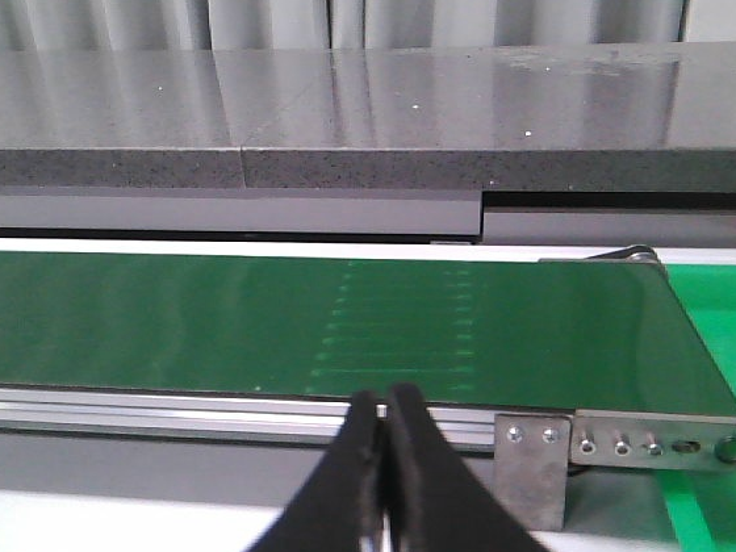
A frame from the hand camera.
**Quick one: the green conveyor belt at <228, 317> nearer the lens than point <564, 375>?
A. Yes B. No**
B

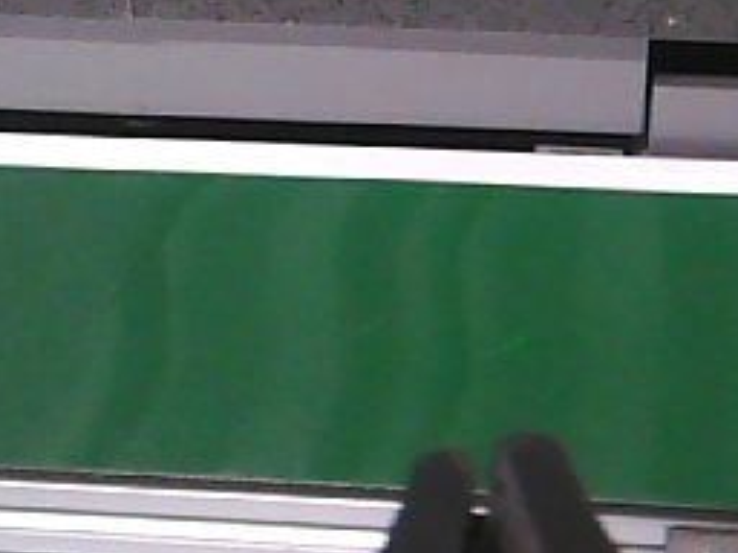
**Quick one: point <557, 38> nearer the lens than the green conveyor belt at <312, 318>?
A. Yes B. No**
B

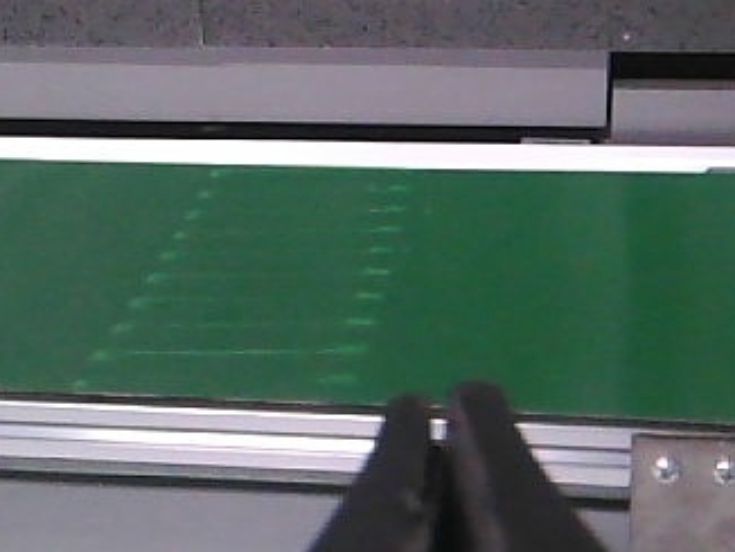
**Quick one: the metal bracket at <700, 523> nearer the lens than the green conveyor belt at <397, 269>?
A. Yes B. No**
A

